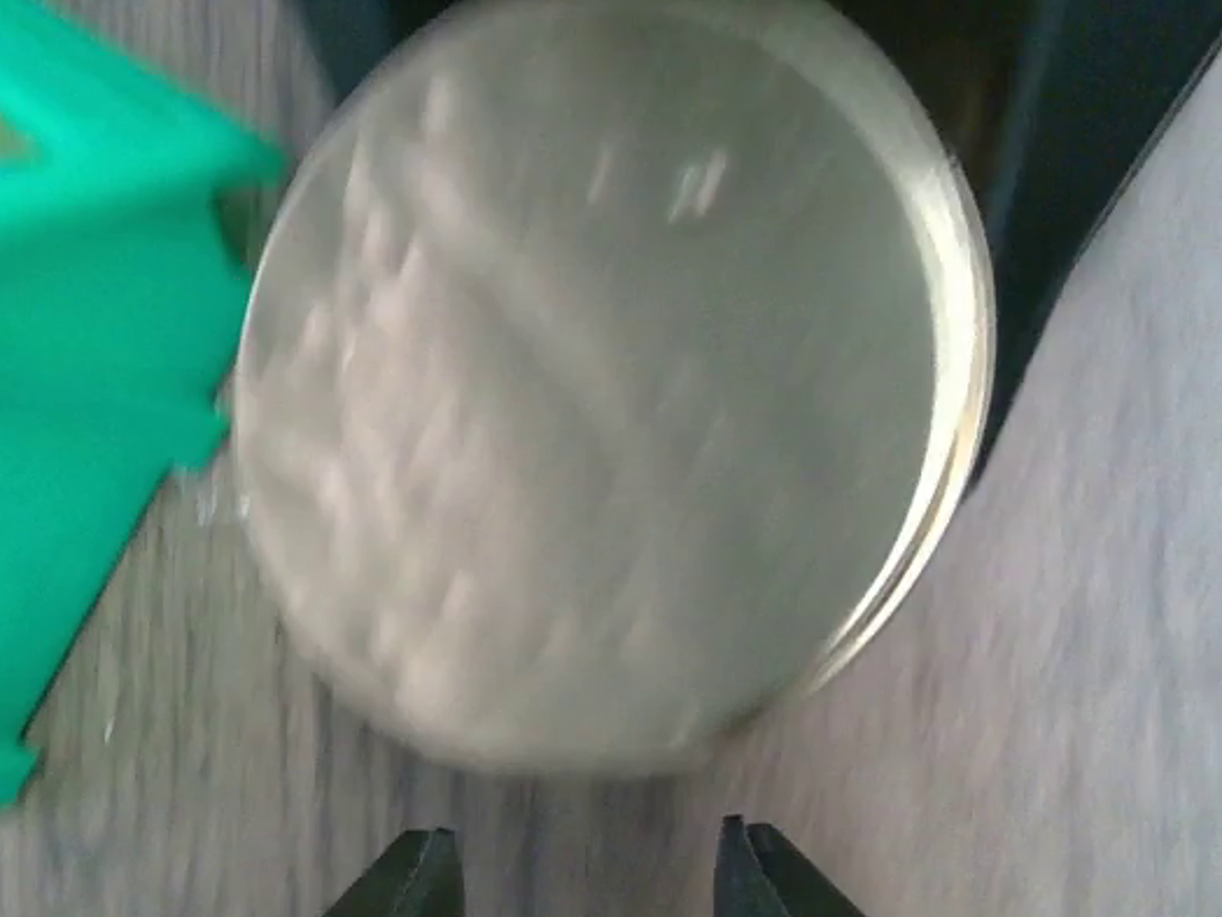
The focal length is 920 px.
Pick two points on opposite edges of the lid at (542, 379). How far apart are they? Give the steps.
Real size ≈ 8.2 cm
Edge pixels: (236, 379), (989, 379)
Size in pixels = 989 - 236 = 753 px
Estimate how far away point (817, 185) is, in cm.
8.5
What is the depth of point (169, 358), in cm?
17.7
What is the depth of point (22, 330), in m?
0.146
